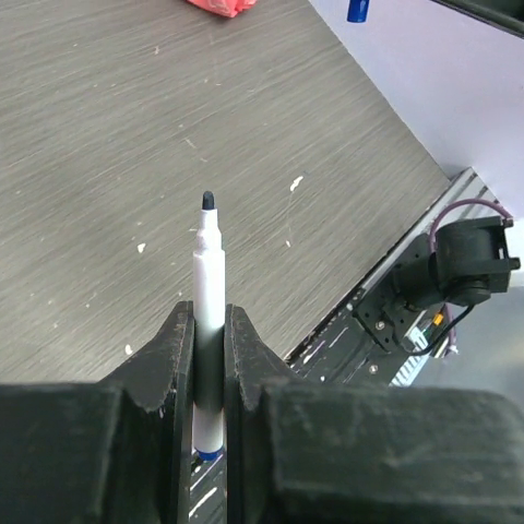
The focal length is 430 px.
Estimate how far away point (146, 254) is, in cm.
44.8
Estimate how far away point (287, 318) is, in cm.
49.2
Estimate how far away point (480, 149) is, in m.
0.701
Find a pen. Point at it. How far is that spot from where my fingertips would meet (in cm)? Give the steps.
Where the fingertips would meet: at (205, 312), depth ≈ 14.9 cm
Pen: at (209, 273), depth ≈ 11.7 cm
Forward = object depth - fingertip depth = 11.7 - 14.9 = -3.2 cm
Right of the fingertips ≈ 0.1 cm
Down from the fingertips ≈ -1.4 cm
Straight-line distance = √(forward² + right² + down²) = √((-3.2)² + 0.1² + (-1.4)²) = 3.5 cm
